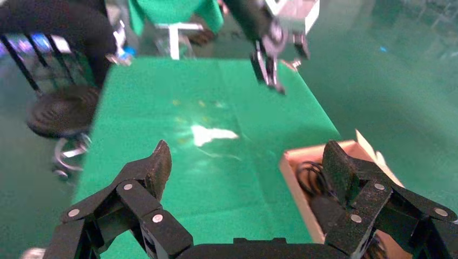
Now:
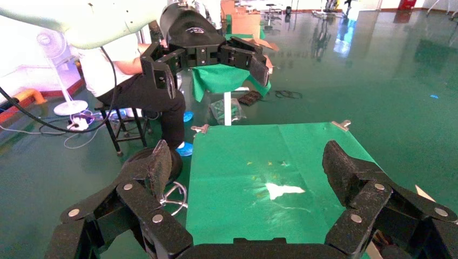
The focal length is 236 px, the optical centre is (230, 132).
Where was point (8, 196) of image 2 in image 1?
out of view
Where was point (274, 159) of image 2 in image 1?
[207, 98]
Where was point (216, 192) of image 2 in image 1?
[127, 137]
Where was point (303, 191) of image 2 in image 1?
[236, 136]
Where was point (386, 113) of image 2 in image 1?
[339, 63]
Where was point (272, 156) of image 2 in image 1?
[205, 95]
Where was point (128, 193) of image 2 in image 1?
on the gripper
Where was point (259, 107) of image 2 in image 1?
[212, 48]
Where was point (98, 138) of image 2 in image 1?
[9, 75]
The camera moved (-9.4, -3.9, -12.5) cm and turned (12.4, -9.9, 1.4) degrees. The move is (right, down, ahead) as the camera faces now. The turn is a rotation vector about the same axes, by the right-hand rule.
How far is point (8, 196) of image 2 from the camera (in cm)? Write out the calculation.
In image 1: out of view, so can't triangulate
Depth by eye ≈ 159.5 cm
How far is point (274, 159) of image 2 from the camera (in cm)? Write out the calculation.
In image 1: (207, 98)
Lens distortion: small
Without the rotation = (207, 98) rotated by (-12.4, 9.9, -1.4) degrees = (248, 150)
Parallax in x = 248 - 274 = -26 px
Pixels from centre = 248 - 230 = 18 px
Depth = (focal length · move right - pixels from centre · move ahead) / parallax = (236 · (-9.4) - 18 · (-12.5)) / (-26) = (-2218.4 - (-225)) / (-26) = -1993.4 / (-26) = 76.7 cm
